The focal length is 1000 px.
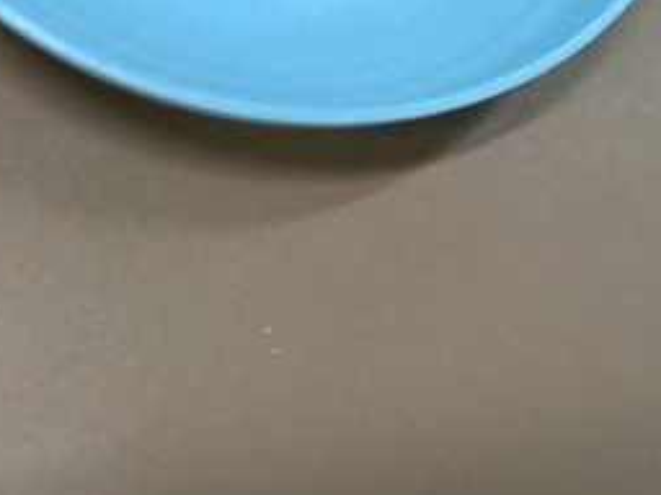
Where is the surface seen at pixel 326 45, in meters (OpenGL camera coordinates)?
(-0.002, 0.045, -0.225)

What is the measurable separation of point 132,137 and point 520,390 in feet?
0.325

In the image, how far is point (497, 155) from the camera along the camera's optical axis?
23.7 centimetres

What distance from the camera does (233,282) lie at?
0.210 m

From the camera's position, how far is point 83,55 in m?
0.188

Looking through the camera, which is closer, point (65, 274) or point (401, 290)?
point (65, 274)

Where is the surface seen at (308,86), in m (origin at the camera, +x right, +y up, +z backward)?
(-0.005, 0.034, -0.214)

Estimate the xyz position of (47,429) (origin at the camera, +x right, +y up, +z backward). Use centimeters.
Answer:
(-5.5, -3.6, -19.0)

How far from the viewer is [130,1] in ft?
0.699

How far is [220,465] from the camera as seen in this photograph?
0.651 feet

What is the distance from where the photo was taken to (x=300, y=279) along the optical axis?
0.214m

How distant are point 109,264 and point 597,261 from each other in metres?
0.110

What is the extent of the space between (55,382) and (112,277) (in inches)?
0.97

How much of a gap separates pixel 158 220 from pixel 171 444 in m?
0.047

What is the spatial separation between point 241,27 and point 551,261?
87 mm

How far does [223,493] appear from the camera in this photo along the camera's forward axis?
197 mm

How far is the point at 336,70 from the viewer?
219mm

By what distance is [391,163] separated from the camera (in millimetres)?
228

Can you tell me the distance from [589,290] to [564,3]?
2.53 inches
